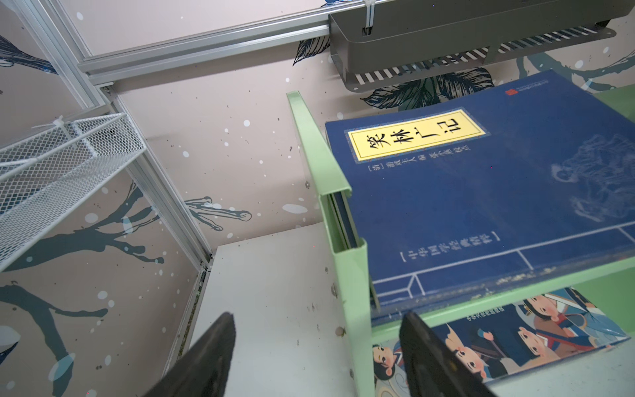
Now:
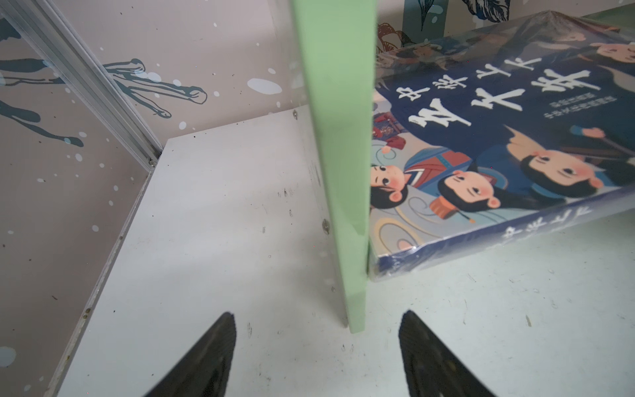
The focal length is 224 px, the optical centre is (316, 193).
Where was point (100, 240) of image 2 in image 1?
[165, 340]
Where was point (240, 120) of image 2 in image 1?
[273, 231]
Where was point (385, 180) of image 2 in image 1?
[383, 358]
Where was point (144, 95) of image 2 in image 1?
[206, 217]
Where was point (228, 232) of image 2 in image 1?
[270, 342]
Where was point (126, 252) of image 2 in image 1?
hidden
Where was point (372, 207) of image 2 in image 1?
[376, 378]
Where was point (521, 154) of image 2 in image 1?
[451, 348]
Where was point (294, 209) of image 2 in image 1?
[320, 324]
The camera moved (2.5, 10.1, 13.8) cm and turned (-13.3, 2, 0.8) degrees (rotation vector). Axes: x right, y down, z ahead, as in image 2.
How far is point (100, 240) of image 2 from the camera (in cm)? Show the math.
In image 1: (165, 340)
Lens distortion: small, but non-square pixels can throw off triangulation
Depth by eye ≈ 35.5 cm
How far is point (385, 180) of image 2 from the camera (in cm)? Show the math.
In image 1: (383, 358)
Lens distortion: small, but non-square pixels can throw off triangulation
Depth by eye ≈ 11.1 cm
